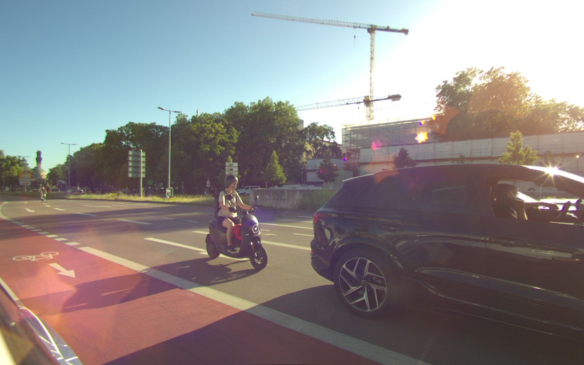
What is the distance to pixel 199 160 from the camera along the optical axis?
6840 cm

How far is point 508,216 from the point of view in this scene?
8.88 ft

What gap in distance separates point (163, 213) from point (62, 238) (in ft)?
27.0

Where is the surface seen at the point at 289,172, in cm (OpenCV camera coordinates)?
(42, -224, 7775)

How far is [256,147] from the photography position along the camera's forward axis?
73.8 m

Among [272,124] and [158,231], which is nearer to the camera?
[158,231]

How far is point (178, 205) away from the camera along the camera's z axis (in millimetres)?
23671

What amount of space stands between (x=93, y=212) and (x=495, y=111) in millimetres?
54074

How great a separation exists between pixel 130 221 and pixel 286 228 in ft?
23.8

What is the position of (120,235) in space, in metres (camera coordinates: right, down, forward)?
(-5.20, 1.63, 9.45)

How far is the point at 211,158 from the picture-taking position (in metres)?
75.4

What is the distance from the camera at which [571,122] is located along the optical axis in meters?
50.6

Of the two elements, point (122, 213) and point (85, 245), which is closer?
point (85, 245)

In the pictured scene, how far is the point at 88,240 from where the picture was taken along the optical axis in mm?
8630

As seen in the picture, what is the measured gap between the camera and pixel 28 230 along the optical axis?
1072cm

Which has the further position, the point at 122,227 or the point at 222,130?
the point at 222,130

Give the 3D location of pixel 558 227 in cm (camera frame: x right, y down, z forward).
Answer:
(313, 51, 350)

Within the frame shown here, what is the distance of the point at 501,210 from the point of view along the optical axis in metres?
2.71

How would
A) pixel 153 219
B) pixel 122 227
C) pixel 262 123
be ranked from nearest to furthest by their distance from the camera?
pixel 122 227, pixel 153 219, pixel 262 123

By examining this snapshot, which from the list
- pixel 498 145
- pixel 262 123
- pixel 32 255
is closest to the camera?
pixel 32 255

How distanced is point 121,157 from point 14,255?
81744 mm

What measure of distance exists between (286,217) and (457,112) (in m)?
50.1

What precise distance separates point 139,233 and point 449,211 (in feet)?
31.0
